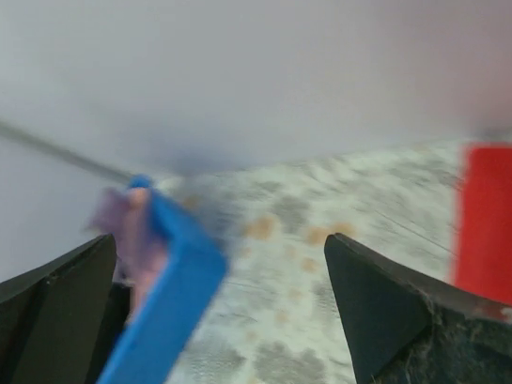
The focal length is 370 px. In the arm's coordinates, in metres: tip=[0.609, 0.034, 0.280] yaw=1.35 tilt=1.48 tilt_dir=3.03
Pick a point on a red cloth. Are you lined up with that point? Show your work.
Red cloth: pixel (488, 262)
Going straight down, the gripper lands at: (485, 328)
Error right in the image ~ 0.023 m
Error up in the image ~ 0.049 m
Image right, in the arm's axes = (cos(yaw), sin(yaw)) = (cos(1.35), sin(1.35)) = (0.219, 0.976)
Image up, in the arm's axes = (-sin(yaw), cos(yaw)) = (-0.976, 0.219)
Move = error right * image right + error up * image up = 0.023 * (0.219, 0.976) + 0.049 * (-0.976, 0.219) = (-0.043, 0.033) m
New position = tip + move = (0.609, 0.034) + (-0.043, 0.033) = (0.566, 0.067) m
Distance to move = sqrt((-0.043)**2 + 0.033**2) = 0.054 m
Lined up (within 0.02 m)? 0.054 >= 0.02, so no
